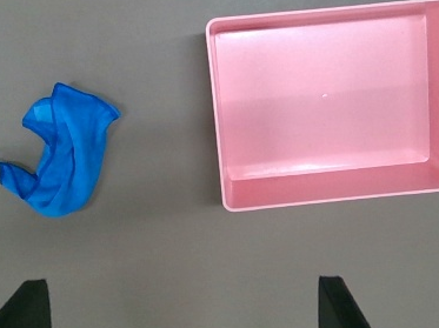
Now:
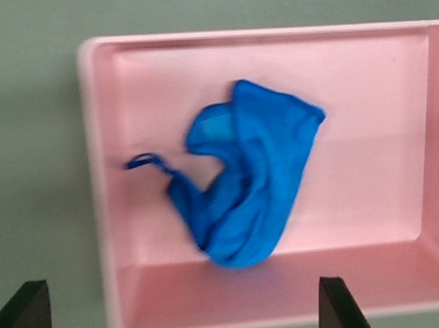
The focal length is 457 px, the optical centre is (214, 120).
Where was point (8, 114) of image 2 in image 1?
[145, 76]
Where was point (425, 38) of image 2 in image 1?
[423, 16]
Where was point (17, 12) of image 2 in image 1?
[152, 9]
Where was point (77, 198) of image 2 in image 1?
[188, 132]
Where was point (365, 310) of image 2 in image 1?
[386, 194]
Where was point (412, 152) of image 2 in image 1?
[419, 97]
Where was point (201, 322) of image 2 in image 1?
[277, 203]
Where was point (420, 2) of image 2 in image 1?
out of view
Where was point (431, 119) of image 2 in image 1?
[430, 72]
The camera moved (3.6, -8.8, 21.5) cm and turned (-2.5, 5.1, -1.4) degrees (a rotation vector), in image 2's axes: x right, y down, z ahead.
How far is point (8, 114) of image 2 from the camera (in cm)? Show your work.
Match in image 1: (145, 76)
Lens distortion: small
Without the rotation = (145, 76) rotated by (2.5, -5.1, 1.4) degrees = (104, 53)
Shift in x = 104 - 8 = 96 px
Pixels from centre = 104 - 214 = -110 px
Depth = (focal length * move right - pixels from centre * move ahead) / shift = (457 * 3.6 - (-110) * 21.5) / 96 = (1645.2 - (-2365)) / 96 = 4010.2 / 96 = 41.8 cm
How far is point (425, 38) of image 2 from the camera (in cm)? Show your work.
Match in image 1: (423, 16)
Lens distortion: small
Without the rotation = (423, 16) rotated by (2.5, -5.1, 1.4) degrees = (380, 3)
Shift in x = 380 - 425 = -45 px
Pixels from centre = 380 - 214 = 166 px
Depth = (focal length * move right - pixels from centre * move ahead) / shift = (457 * 3.6 - 166 * 21.5) / (-45) = (1645.2 - 3569) / (-45) = -1923.8 / (-45) = 42.8 cm
